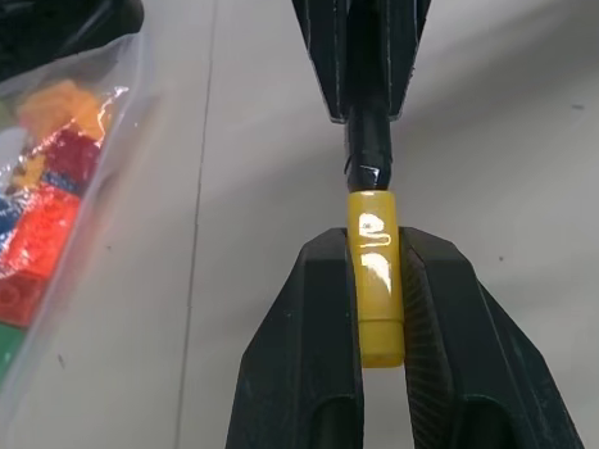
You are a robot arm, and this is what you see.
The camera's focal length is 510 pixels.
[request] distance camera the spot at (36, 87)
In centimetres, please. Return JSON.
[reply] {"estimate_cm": 42.2}
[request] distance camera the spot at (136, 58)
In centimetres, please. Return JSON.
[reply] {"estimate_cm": 41.4}
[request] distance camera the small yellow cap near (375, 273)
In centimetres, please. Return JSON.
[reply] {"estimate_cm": 9.0}
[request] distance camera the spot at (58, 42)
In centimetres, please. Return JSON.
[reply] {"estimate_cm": 46.5}
